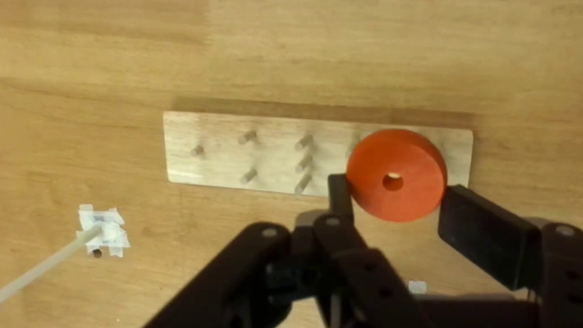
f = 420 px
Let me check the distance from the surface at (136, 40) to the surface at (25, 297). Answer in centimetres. 27.5 centimetres
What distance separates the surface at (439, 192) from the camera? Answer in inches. 5.9 inches
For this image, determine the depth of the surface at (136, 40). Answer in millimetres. 314 millimetres
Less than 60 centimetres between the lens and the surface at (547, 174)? Yes
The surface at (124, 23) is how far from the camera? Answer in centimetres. 31.3 centimetres
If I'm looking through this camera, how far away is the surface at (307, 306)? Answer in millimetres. 338 millimetres
